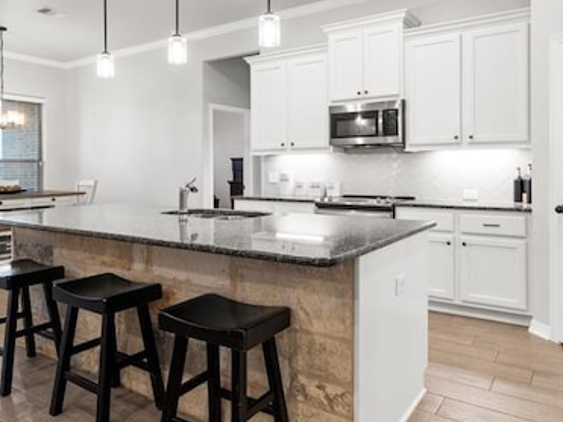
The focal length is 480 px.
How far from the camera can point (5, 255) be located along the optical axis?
595 centimetres

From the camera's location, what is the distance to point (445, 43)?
4035 mm

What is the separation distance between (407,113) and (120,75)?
457cm

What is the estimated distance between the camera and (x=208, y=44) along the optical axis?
5.90m

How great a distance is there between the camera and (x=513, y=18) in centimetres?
372

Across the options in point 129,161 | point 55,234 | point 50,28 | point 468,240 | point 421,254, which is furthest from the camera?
point 129,161

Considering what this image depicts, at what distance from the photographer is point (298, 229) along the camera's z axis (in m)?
2.34

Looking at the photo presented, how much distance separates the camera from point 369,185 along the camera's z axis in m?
4.93

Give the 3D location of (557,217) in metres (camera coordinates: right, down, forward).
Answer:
(1.87, 0.03, 3.30)

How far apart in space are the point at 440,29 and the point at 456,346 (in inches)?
102

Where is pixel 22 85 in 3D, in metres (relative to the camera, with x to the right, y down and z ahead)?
(-4.01, -1.94, 7.14)

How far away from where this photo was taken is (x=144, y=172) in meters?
6.79

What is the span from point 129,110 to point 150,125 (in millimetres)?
534

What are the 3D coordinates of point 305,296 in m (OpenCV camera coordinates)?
(0.10, 0.35, 2.01)

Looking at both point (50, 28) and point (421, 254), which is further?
point (50, 28)

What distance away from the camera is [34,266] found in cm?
283

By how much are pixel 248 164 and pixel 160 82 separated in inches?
66.2

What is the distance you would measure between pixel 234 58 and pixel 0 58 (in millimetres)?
3530

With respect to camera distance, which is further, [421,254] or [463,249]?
[463,249]

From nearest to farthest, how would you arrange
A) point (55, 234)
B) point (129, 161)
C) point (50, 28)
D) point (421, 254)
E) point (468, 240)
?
point (421, 254), point (55, 234), point (468, 240), point (50, 28), point (129, 161)

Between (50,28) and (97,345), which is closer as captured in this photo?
(97,345)

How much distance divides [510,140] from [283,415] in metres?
2.96

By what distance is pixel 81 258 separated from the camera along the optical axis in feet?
9.56
